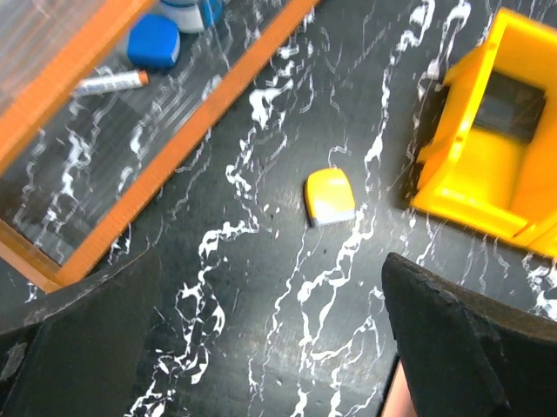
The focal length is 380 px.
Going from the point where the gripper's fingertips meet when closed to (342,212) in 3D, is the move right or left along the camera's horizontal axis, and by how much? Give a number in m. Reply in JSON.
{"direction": "right", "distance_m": 0.065}

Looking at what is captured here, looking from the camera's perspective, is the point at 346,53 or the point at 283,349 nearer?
the point at 283,349

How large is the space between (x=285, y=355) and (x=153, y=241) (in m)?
0.171

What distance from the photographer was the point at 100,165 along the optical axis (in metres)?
0.368

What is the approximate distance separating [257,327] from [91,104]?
0.902 feet

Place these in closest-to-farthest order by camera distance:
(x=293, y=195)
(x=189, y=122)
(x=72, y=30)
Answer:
(x=72, y=30), (x=189, y=122), (x=293, y=195)

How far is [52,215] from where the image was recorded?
36.1cm

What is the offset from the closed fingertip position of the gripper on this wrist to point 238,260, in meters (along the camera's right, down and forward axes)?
(-0.036, 0.032, 0.223)

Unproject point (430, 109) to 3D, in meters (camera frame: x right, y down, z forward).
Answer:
(0.160, -0.105, 0.398)

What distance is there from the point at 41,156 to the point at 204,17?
0.681 ft

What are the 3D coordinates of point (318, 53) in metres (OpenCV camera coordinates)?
(0.041, -0.162, 0.394)

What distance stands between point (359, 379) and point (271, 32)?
35.2 centimetres

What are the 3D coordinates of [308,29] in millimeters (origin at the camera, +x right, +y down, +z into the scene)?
(32, -189, 396)

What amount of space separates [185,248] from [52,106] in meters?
0.186

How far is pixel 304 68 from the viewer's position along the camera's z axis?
39.2 cm

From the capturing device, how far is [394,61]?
0.400m

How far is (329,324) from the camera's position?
1.225 ft

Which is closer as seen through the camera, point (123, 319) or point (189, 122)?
point (123, 319)

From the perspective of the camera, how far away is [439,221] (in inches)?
15.33

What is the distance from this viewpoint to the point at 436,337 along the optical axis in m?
0.098

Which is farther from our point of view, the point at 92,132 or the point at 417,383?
the point at 92,132

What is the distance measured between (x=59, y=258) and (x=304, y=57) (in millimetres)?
316

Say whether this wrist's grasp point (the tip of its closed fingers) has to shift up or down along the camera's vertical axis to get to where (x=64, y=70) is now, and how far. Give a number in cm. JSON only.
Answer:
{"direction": "up", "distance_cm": 10.0}

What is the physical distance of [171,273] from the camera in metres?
0.367

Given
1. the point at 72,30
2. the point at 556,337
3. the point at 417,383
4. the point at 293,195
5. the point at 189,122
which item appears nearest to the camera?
the point at 556,337

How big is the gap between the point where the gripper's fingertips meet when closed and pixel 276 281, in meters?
0.230

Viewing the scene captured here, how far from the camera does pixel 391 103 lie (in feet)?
1.298
